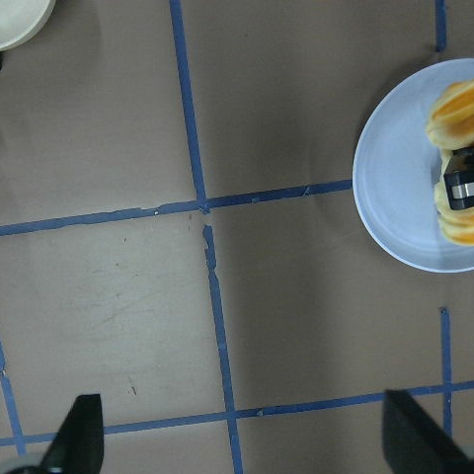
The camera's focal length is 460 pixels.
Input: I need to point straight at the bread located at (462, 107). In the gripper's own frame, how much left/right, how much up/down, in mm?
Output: Right by 195 millimeters; up by 139 millimeters.
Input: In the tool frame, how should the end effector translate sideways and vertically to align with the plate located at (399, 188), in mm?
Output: Right by 181 millimeters; up by 74 millimeters.
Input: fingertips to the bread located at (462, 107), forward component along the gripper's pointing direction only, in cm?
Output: 22.7 centimeters.
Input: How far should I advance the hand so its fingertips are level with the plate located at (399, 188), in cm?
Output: 30.8 centimeters.
